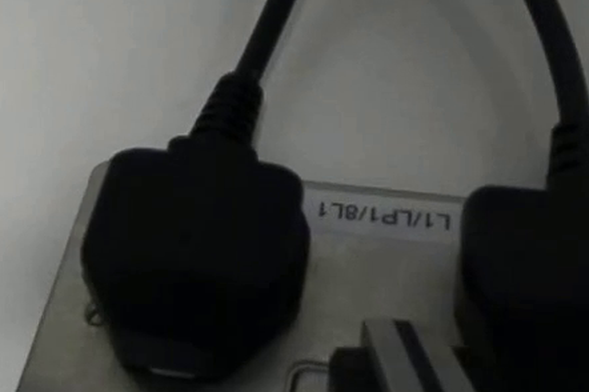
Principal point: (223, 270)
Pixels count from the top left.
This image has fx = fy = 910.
Taking the camera as the origin, where is the black plug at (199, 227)? Express it as x, y, z in inches along x right, y down, z forward.
[-0.2, -0.4, 7.4]

Relative to the camera, where is the label? Axes are x right, y down, z forward; units are inches.
[1.3, -0.5, 8.5]

